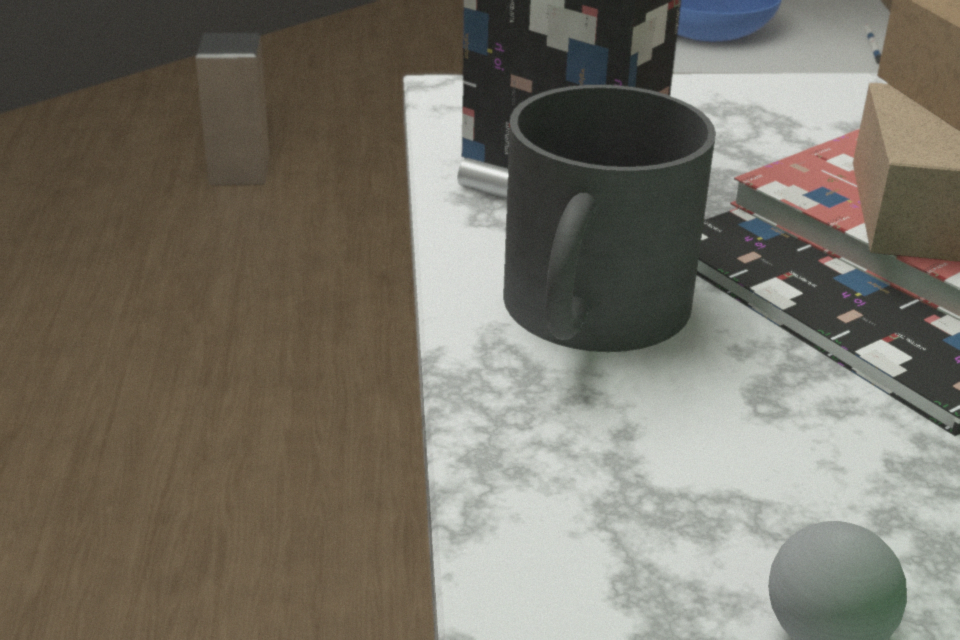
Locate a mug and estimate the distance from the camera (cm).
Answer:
(613, 211), 47.7 cm

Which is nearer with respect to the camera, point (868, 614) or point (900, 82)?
point (868, 614)

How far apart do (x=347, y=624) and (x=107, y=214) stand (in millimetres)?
1077

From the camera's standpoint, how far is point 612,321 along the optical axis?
0.504 meters

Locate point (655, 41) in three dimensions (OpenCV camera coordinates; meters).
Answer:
(0.081, -0.128, 0.580)

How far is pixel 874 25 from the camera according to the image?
4.880ft

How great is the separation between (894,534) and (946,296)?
5.51 inches

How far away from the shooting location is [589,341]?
0.510 m

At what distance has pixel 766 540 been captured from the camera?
421 mm

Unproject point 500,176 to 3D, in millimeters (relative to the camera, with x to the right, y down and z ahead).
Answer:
(10, -70, 615)

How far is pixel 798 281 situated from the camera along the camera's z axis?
0.545 metres

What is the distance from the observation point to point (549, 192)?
19.00 inches

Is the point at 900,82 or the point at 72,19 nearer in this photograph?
the point at 900,82

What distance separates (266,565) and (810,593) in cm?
120.8

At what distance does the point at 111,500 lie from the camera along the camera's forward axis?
5.204 ft

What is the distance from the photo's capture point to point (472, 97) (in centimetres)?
63.7

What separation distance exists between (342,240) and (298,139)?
419 millimetres
